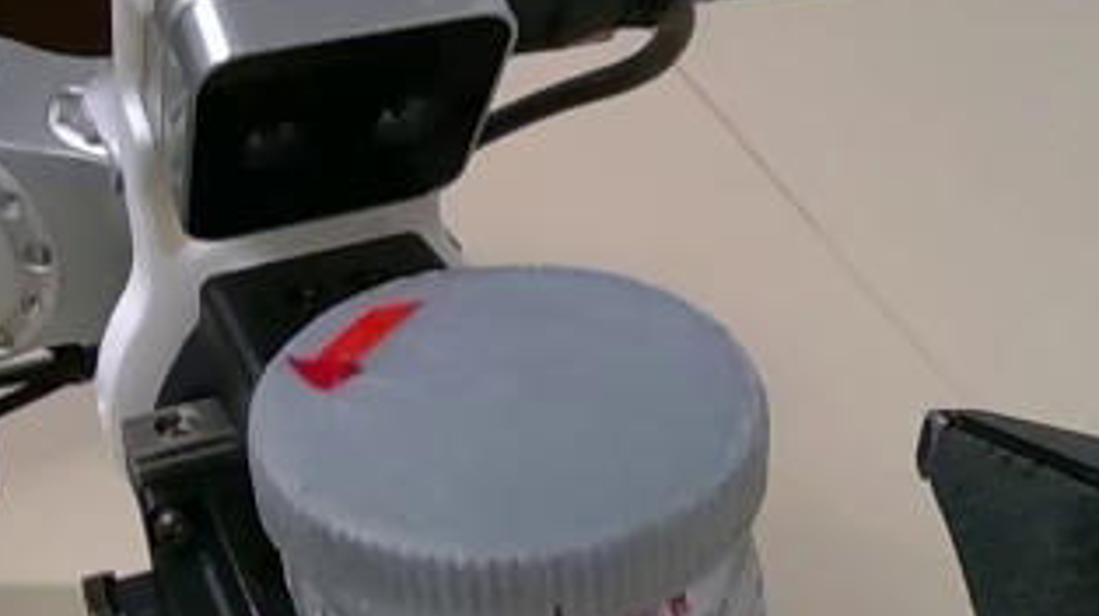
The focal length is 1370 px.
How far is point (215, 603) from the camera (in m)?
0.17
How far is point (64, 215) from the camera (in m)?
0.26
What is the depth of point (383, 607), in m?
0.12
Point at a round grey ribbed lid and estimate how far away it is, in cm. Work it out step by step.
Location: (530, 449)
Edge pixels: (250, 448), (764, 448)
Span in pixels = 764 - 250 = 514 px
True span: about 4.6 cm
Depth = focal length * true span / span in pixels = 1370 * 4.6 / 514 = 12.3 cm
